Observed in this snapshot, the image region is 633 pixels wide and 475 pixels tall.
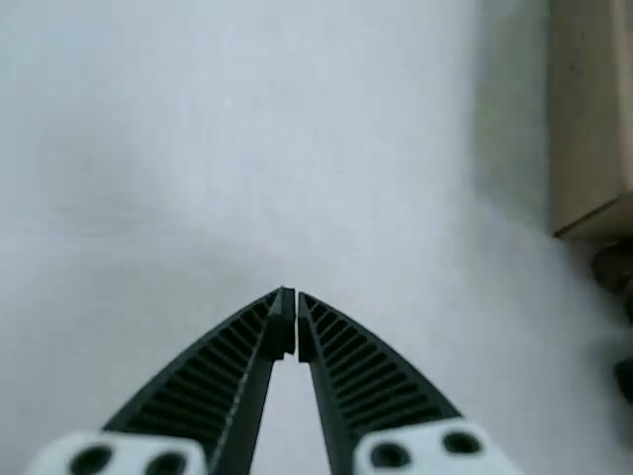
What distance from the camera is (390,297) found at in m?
0.178

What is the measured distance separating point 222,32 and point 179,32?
2.3 centimetres

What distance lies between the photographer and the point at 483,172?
18.9 cm

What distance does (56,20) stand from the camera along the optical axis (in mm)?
242

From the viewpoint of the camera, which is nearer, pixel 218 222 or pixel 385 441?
pixel 385 441

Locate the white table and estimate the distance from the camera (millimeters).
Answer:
(199,149), 208 millimeters

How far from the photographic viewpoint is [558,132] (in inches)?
7.23

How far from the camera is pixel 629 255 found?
0.159m

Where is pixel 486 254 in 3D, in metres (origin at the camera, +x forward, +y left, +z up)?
(0.179, -0.068, -0.007)

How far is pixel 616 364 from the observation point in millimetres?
162

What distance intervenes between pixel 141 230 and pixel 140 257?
1.3 centimetres

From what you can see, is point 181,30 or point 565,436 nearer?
point 565,436

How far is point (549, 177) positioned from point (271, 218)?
0.118 meters

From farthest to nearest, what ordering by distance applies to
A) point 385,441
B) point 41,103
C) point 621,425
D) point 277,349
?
point 41,103, point 621,425, point 277,349, point 385,441

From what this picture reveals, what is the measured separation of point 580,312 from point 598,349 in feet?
0.048

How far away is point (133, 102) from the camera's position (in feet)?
0.722

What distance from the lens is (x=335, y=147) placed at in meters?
0.200

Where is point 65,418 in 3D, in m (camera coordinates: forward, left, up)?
(0.180, 0.101, -0.072)
